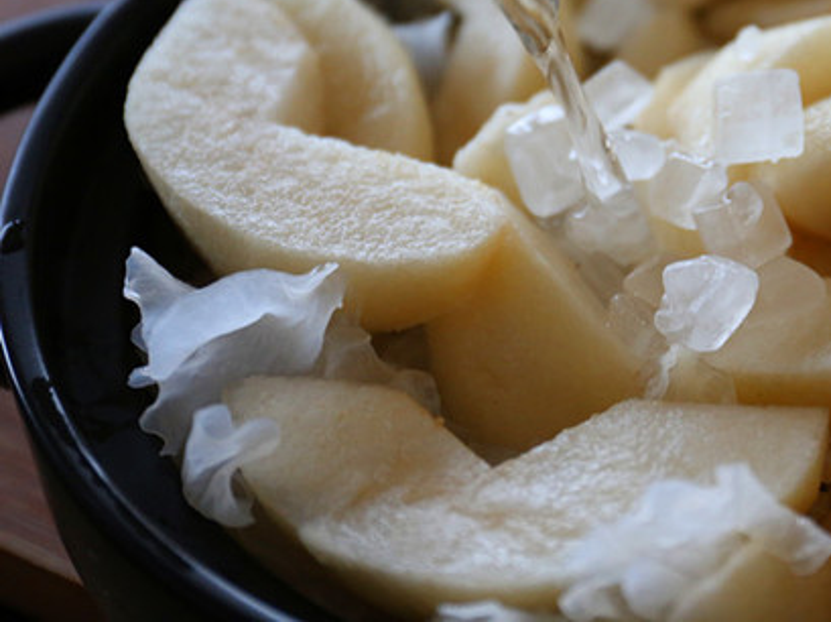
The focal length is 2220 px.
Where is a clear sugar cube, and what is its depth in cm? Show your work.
Location: (543, 161)
Opposite edges: (533, 112), (555, 214)
Span in the image = √((555 − 533)² + (214 − 112)²) = 104 px
Actual span ≈ 1.5 cm
Distance from the camera = focal length × actual span / span in the image = 2220 × 1.5 / 104 = 32.0 cm
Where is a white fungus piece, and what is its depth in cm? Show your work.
Location: (222, 334)
Opposite edges: (131, 372), (344, 287)
Span in the image = √((344 − 131)² + (372 − 287)²) = 229 px
Actual span ≈ 3.1 cm
Distance from the camera = focal length × actual span / span in the image = 2220 × 3.1 / 229 = 30.1 cm
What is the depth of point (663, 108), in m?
0.35
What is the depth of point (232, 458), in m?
0.29
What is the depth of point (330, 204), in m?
0.32
